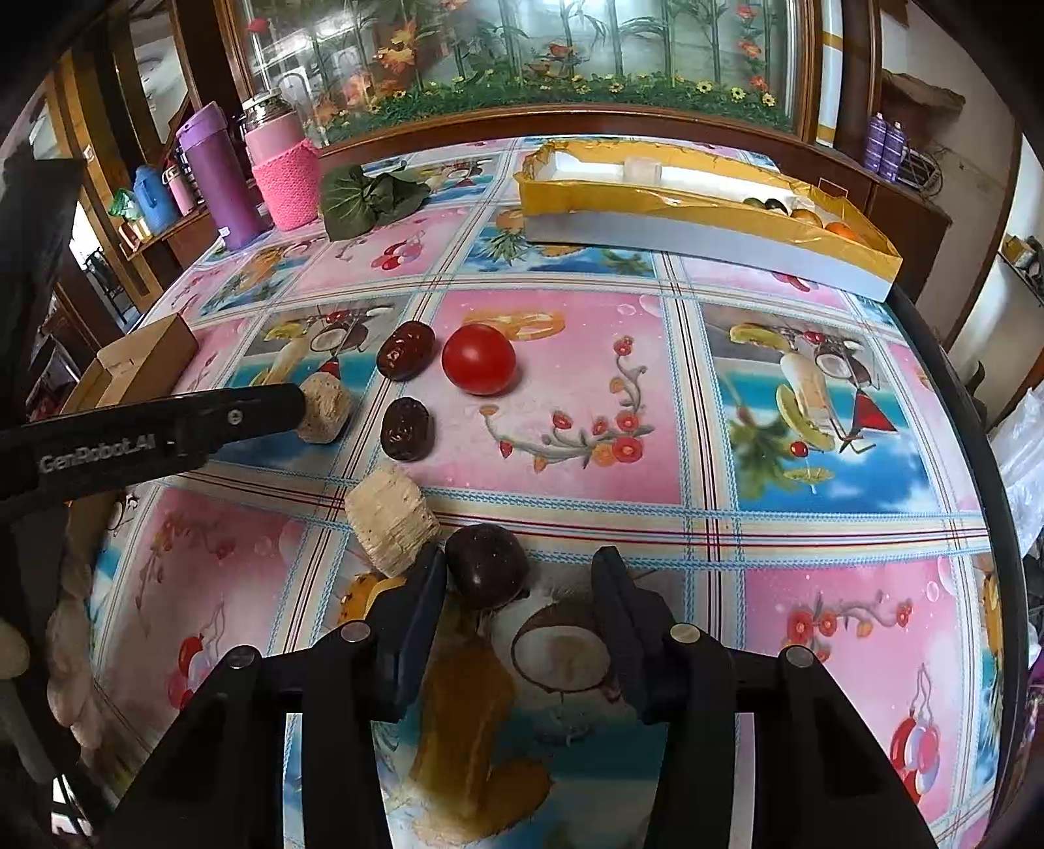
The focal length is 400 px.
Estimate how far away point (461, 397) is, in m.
0.17
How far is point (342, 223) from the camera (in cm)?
30.4
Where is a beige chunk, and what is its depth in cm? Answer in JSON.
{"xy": [389, 517], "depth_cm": 11.6}
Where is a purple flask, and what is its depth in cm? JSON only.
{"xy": [245, 222], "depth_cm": 37.5}
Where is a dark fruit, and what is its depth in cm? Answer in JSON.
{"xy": [487, 564], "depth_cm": 11.4}
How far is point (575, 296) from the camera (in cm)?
20.8
